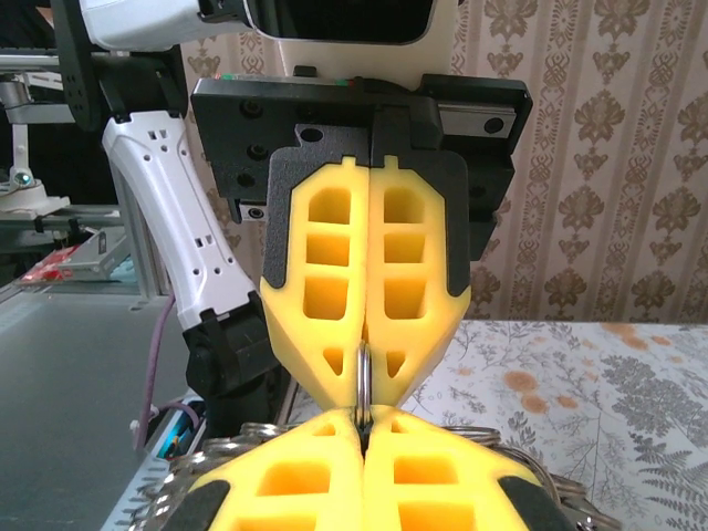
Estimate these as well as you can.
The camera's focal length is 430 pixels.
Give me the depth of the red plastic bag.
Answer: Close to 80.2cm.
